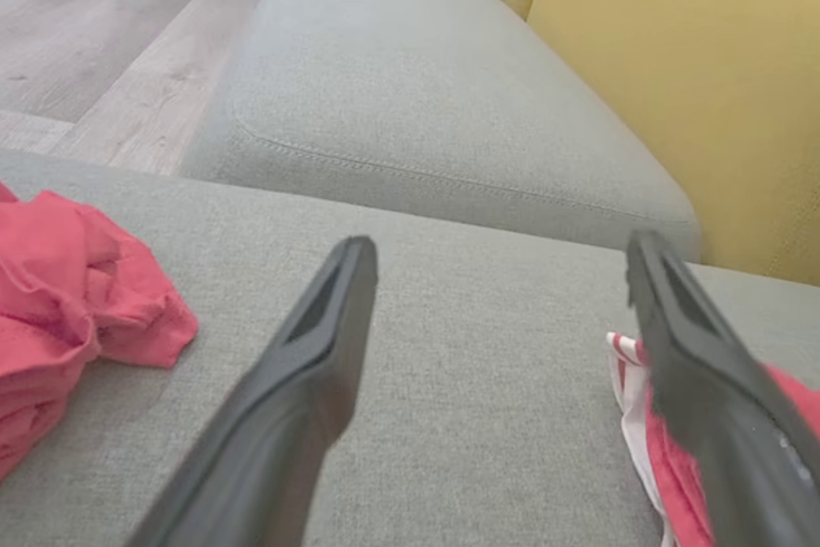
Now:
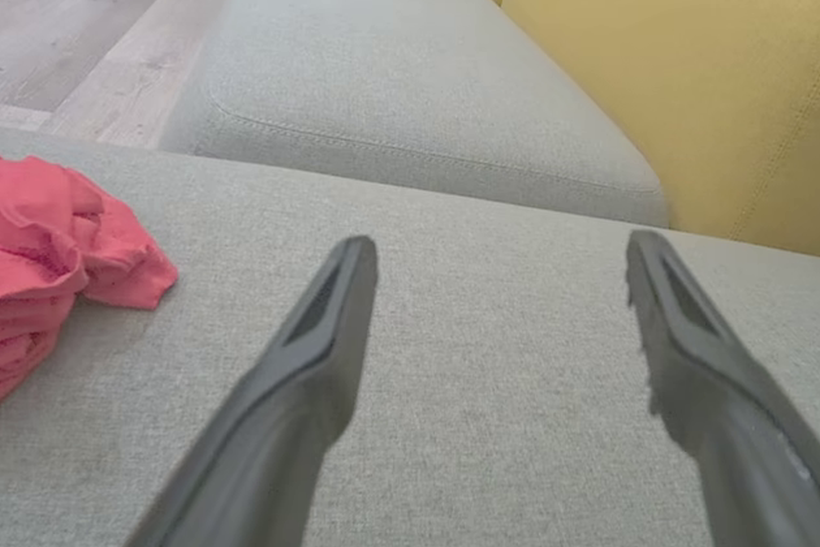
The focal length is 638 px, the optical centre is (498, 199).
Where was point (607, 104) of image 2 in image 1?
[637, 127]
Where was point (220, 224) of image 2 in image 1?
[244, 266]
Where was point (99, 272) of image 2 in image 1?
[113, 331]
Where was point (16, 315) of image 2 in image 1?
[20, 387]
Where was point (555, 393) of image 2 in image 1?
[604, 467]
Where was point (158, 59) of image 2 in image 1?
[181, 69]
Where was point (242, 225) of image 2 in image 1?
[267, 267]
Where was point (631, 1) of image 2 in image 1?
[664, 22]
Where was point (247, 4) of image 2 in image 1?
[274, 20]
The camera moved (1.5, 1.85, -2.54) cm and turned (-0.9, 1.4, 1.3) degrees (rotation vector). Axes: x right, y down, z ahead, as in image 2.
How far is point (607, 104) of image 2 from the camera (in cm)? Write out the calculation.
In image 1: (637, 127)
Lens distortion: small
Without the rotation = (637, 127) rotated by (0.9, -1.4, -1.3) degrees = (619, 114)
Disparity in x = 619 - 607 = 12 px
Pixels from centre = 619 - 498 = 121 px
Depth = (focal length * move right - pixels from centre * move ahead) / disparity = (638 * 1.5 - 121 * (-2.54)) / 12 = (957 - (-307.34)) / 12 = 1264.34 / 12 = 105.4 cm
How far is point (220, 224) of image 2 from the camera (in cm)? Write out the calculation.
In image 1: (244, 266)
Lens distortion: small
Without the rotation = (244, 266) rotated by (0.9, -1.4, -1.3) degrees = (228, 262)
Disparity in y = 262 - 224 = 38 px
Pixels from centre = 262 - 199 = 63 px
Depth = (focal length * move down - pixels from centre * move ahead) / disparity = (638 * 1.85 - 63 * (-2.54)) / 38 = (1180.3 - (-160.02)) / 38 = 1340.32 / 38 = 35.3 cm
